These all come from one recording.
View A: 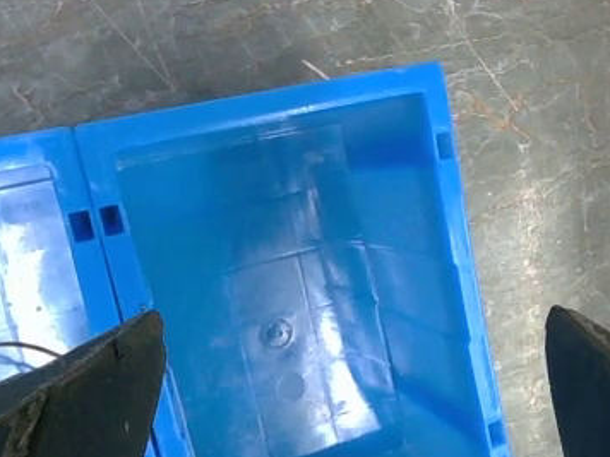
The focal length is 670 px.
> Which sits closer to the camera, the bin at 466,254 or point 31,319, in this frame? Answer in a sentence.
Of the bin at 466,254 and point 31,319, the shallower in depth is the bin at 466,254.
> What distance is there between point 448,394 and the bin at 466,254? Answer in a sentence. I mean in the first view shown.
The segment joining point 448,394 and the bin at 466,254 has a length of 3 inches.
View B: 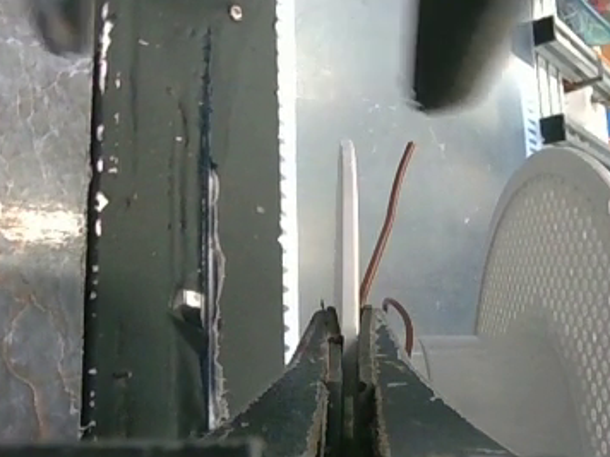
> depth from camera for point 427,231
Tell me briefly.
Point 427,231 is at a depth of 20 inches.
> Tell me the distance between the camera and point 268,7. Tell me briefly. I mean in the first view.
The z-distance from the camera to point 268,7 is 15 inches.
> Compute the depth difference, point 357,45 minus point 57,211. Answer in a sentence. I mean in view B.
With point 57,211 set to zero depth, point 357,45 sits at 7 inches.
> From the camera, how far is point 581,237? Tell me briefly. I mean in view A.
The z-distance from the camera to point 581,237 is 17 inches.
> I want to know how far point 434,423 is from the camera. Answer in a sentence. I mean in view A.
From the look of it, point 434,423 is 14 inches from the camera.
